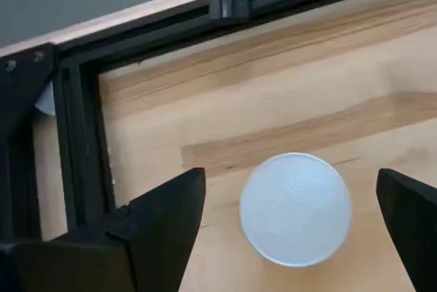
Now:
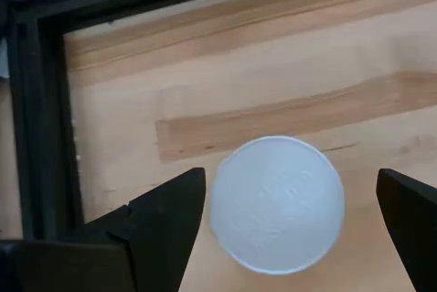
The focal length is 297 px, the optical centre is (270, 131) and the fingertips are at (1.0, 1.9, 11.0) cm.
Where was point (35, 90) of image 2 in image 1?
[77, 124]
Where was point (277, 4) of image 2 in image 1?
[283, 40]
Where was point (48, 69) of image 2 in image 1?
[87, 105]
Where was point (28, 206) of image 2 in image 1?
[74, 224]
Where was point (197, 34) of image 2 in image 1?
[213, 69]
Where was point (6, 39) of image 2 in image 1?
[53, 82]
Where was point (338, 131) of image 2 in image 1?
[343, 146]
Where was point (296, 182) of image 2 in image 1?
[310, 187]
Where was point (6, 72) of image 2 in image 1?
[53, 110]
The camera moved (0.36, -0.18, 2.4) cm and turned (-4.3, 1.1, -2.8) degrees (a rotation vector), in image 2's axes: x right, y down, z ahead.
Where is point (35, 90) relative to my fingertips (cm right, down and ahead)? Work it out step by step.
In image 1: (77, 124)
Lens distortion: small
With the camera's turn undone = (77, 124) rotated by (4.3, -1.1, 2.8) degrees = (69, 92)
Disparity in x = 69 - 35 = 34 px
Pixels from centre = 69 - 270 = -201 px
Depth = (focal length * move right - pixels from centre * move ahead) / disparity = (297 * 0.36 - (-201) * 2.4) / 34 = (106.92 - (-482.4)) / 34 = 589.32 / 34 = 17.3 cm
Right of the camera: about -13.9 cm
Down from the camera: about -2.4 cm
From the fingertips = (right, down, depth) - fingertips = (-13.9, -2.4, 17.3) - (1.0, 1.9, 11.0) = (-14.9, -4.3, 6.3) cm
Would the fingertips close on that exact spot? no
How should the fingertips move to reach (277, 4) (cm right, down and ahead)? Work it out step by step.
In image 1: (283, 40)
Lens distortion: small
With the camera's turn undone = (283, 40) rotated by (4.3, -1.1, 2.8) degrees = (283, 16)
Disparity in y = 16 - 4 = 12 px
Pixels from centre = 16 - 131 = -115 px
Depth = (focal length * move down - pixels from centre * move ahead) / disparity = (297 * (-0.18) - (-115) * 2.4) / 12 = (-53.46 - (-276)) / 12 = 222.54 / 12 = 18.5 cm
Right of the camera = (x - centre x) * depth / focal length = (277 - 270) * 18.5 / 297 = 0.4 cm
Down from the camera = (y - centre y) * depth / focal length = (4 - 131) * 18.5 / 297 = -7.9 cm
From the fingertips = (right, down, depth) - fingertips = (0.4, -7.9, 18.5) - (1.0, 1.9, 11.0) = (-0.6, -9.8, 7.5) cm
Would the fingertips close on that exact spot? no
